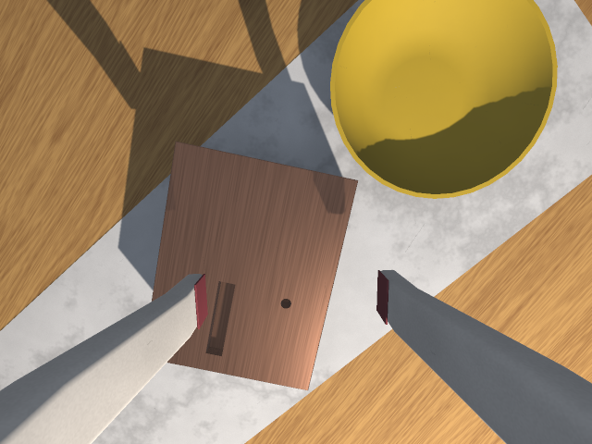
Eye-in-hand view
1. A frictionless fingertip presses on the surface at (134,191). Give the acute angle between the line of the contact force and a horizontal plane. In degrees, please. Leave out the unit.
90
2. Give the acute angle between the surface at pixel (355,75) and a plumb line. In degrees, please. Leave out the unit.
49
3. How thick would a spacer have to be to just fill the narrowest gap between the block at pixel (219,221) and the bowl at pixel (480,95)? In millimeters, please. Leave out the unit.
10
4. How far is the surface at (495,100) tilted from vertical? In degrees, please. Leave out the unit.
53
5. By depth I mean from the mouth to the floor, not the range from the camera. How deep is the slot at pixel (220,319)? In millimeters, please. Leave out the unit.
8
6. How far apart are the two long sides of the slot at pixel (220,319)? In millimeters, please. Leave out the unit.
11
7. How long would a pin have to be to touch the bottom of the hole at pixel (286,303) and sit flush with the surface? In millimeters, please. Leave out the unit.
10
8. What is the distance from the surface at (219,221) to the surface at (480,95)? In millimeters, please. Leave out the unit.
212
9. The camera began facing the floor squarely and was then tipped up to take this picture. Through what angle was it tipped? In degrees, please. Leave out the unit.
8
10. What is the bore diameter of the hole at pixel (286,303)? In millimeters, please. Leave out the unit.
7
